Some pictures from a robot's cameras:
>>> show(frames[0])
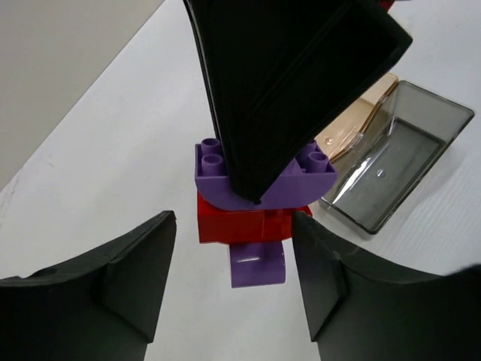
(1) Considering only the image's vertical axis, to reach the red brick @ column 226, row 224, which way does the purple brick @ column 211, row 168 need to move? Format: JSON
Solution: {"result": "down"}
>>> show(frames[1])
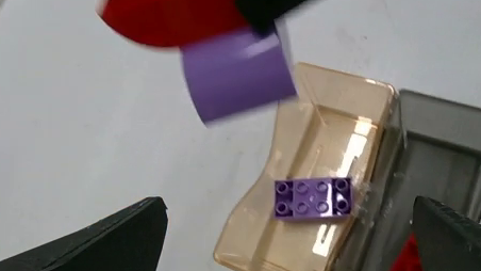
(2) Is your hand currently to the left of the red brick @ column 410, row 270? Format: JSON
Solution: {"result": true}
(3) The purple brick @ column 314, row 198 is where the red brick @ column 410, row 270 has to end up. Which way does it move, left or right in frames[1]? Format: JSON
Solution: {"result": "left"}
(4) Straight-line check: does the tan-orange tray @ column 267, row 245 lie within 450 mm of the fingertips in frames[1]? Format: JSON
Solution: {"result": true}
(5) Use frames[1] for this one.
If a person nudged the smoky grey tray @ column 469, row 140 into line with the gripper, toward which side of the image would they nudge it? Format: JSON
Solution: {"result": "left"}
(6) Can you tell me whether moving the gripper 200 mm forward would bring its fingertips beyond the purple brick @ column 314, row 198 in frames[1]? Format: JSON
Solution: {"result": true}
